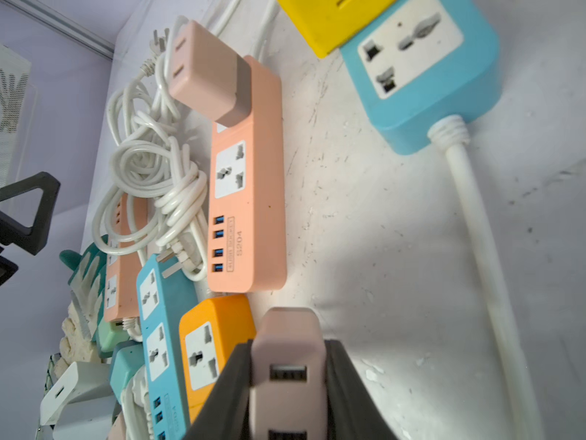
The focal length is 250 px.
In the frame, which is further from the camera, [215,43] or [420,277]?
[215,43]

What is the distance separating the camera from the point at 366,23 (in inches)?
4.61

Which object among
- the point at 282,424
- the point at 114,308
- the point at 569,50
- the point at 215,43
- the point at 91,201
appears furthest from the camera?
the point at 91,201

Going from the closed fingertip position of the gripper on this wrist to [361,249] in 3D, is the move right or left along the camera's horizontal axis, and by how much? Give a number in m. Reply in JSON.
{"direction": "right", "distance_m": 0.041}

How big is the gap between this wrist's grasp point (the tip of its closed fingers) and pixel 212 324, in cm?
8.7

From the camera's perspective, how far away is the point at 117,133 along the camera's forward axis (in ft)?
1.008

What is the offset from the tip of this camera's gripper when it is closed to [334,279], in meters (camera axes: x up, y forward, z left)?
(0.016, 0.052, -0.027)

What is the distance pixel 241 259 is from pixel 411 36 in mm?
139

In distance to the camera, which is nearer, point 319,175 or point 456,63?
point 456,63

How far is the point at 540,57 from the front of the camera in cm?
10.3

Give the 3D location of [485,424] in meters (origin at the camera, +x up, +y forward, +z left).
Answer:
(-0.074, 0.100, -0.075)

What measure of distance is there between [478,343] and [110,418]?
34.7 centimetres

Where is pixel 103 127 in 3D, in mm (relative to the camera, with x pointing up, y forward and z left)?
(211, 581, 464)

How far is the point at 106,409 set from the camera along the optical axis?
0.867 feet

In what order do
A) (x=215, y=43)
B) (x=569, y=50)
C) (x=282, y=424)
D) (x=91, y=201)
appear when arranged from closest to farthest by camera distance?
(x=282, y=424), (x=569, y=50), (x=215, y=43), (x=91, y=201)

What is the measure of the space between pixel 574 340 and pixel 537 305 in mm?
12

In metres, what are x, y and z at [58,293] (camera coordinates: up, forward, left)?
(-0.163, 0.573, 0.563)

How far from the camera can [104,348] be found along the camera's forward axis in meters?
0.300

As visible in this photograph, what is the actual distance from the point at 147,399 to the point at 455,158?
272 millimetres

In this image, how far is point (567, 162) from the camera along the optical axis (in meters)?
0.095

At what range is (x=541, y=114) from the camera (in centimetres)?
10.1

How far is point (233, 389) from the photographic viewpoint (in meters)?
0.070

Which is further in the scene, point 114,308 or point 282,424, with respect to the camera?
point 114,308

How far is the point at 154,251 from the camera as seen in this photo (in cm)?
28.9

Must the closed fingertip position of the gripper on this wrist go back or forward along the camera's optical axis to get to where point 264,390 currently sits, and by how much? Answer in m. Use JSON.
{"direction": "back", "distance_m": 0.018}

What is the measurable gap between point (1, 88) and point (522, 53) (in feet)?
2.315

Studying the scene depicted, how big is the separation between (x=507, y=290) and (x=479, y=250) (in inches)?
0.66
